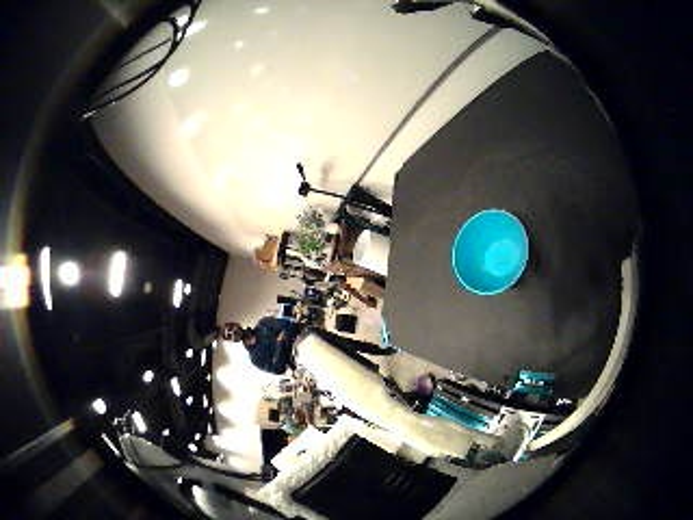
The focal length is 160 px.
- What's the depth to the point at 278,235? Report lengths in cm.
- Around 247.3 centimeters.
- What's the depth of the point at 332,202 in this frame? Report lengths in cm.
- Around 142.8 centimeters.
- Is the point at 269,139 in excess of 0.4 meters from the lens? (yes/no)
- Yes.
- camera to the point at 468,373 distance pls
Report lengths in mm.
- Around 280 millimeters.
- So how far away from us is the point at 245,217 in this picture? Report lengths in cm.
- Around 201.6 centimeters.
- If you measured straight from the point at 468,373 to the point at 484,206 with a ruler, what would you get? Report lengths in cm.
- Around 43.3 centimeters.
